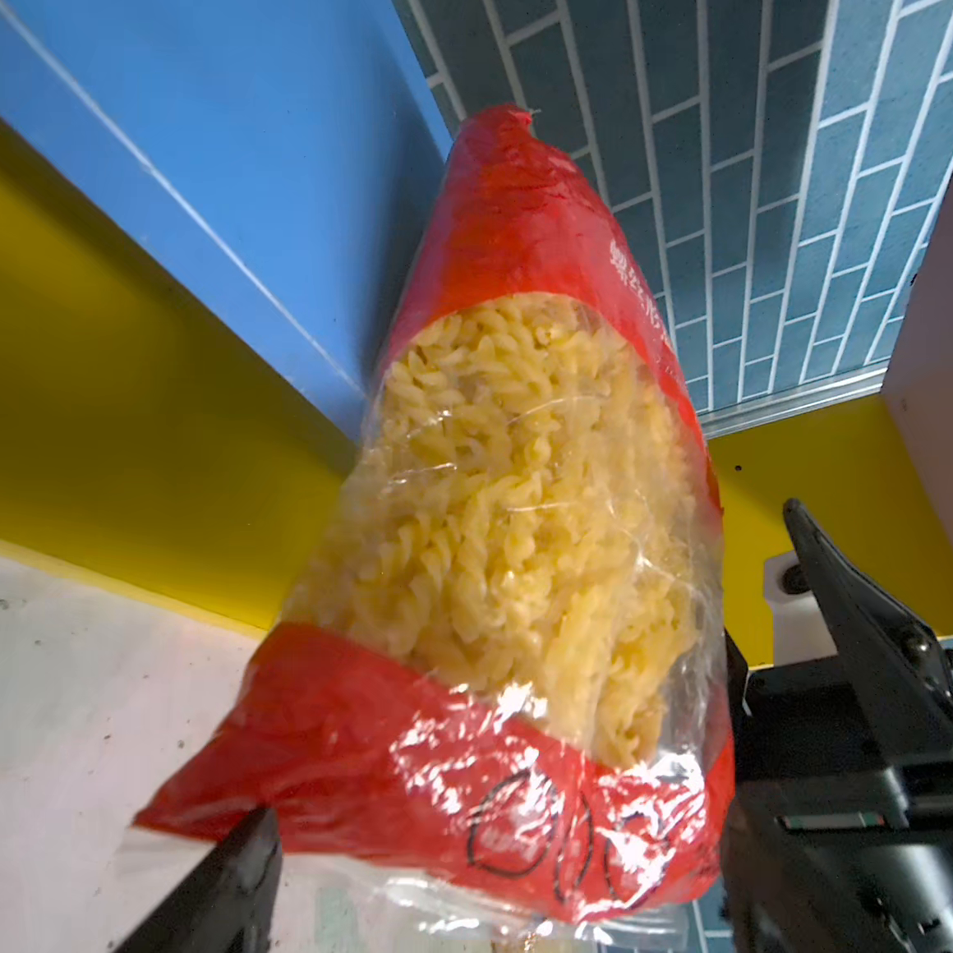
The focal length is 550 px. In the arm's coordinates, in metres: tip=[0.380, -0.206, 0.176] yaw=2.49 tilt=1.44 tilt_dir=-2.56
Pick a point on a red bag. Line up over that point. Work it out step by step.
Red bag: at (406, 770)
Going straight down, the gripper lands at: (493, 824)
Gap right in the picture ≈ -0.020 m
Gap up in the picture ≈ 0.003 m
Picture right, in the arm's axes = (cos(yaw), sin(yaw)) = (cos(2.49), sin(2.49)) = (-0.795, 0.606)
Picture up, in the arm's axes = (-sin(yaw), cos(yaw)) = (-0.606, -0.795)
Move = gap right * picture right + gap up * picture up = -0.020 * (-0.795, 0.606) + 0.003 * (-0.606, -0.795) = (0.014, -0.015) m
Target = tip + move = (0.380, -0.206) + (0.014, -0.015) = (0.394, -0.221) m
Distance to move = sqrt(0.014^2 + (-0.015)^2) = 0.021 m
Lined up before moving (within 0.02 m)? 0.021 >= 0.02, so no
